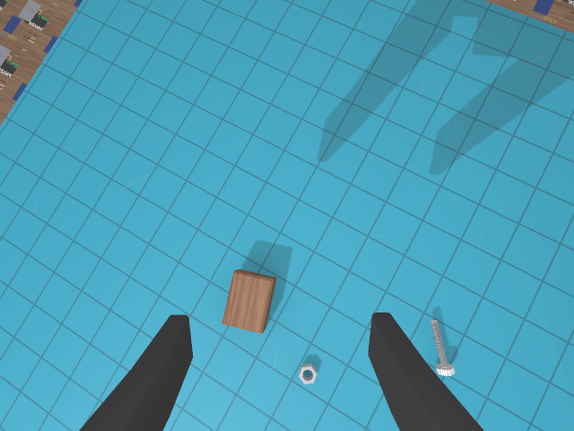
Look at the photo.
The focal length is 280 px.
- I'm checking: the nut @ x=304, y=377 further than 24 cm from the camera? Yes or no?
- No.
- what is distance between the block @ x=249, y=301 and the nut @ x=304, y=377
Measure in cm. Tell me briefly.
- That's roughly 5.9 cm.
- Say the depth of the block @ x=249, y=301. Measure in cm. Tell me briefly.
- 16.9 cm.
- Estimate depth: the bolt @ x=443, y=364. Measure in cm. Tell me briefly.
- Depth: 16.5 cm.
